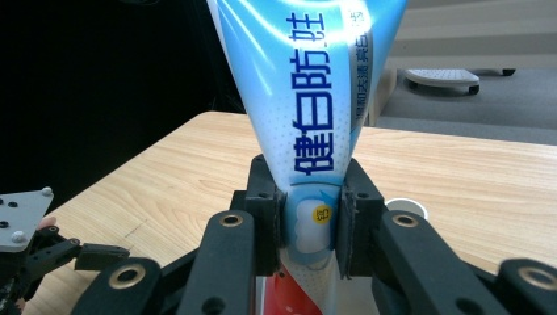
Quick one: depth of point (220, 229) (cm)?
6.7 centimetres
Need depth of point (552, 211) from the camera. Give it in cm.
24.3 centimetres
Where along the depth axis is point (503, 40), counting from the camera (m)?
1.061 metres
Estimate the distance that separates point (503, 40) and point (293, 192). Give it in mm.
1367 millimetres
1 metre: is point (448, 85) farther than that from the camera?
yes
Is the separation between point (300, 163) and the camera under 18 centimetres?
yes
